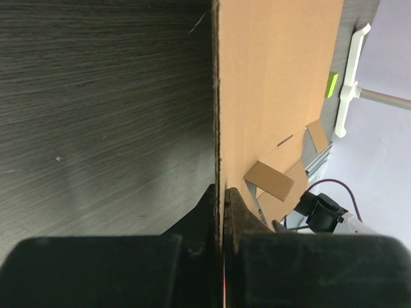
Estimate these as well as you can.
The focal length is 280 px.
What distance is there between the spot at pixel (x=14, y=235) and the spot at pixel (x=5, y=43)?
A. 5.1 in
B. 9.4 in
A

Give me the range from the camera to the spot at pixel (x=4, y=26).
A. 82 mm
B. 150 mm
B

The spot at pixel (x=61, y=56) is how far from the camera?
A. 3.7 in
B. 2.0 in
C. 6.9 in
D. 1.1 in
C

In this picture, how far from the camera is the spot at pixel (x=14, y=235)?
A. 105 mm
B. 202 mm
B

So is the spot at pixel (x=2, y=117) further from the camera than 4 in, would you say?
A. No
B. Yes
B

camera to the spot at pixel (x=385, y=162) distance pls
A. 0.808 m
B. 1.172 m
A

